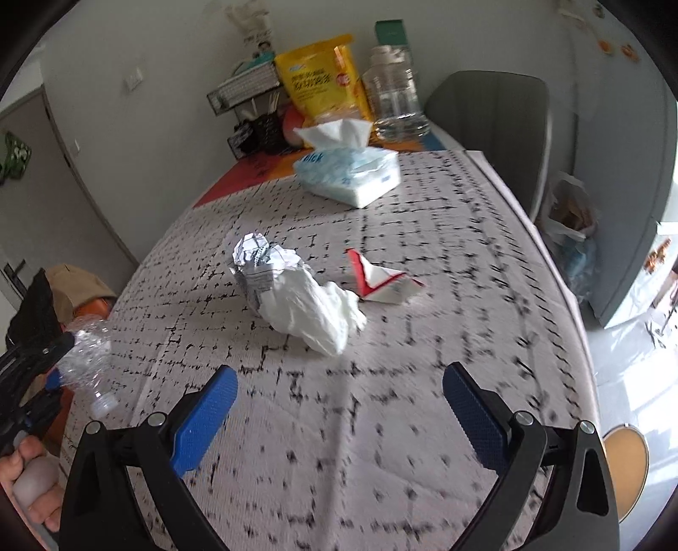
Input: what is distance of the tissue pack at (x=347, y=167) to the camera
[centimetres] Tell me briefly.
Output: The distance between the lens and the tissue pack at (x=347, y=167) is 30.9 cm.
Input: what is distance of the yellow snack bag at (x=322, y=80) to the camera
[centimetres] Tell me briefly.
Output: The distance between the lens and the yellow snack bag at (x=322, y=80) is 47.7 cm.
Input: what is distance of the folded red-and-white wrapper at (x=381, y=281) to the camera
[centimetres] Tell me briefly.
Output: The distance between the lens and the folded red-and-white wrapper at (x=381, y=281) is 22.6 cm.
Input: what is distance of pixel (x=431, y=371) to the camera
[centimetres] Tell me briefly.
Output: The distance between the lens and pixel (x=431, y=371) is 16.7 cm.
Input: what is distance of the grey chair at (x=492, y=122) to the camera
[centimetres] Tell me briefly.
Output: The distance between the lens and the grey chair at (x=492, y=122) is 56.4 cm.
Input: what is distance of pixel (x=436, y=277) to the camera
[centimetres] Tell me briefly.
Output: The distance between the lens and pixel (x=436, y=277) is 22.1 cm.
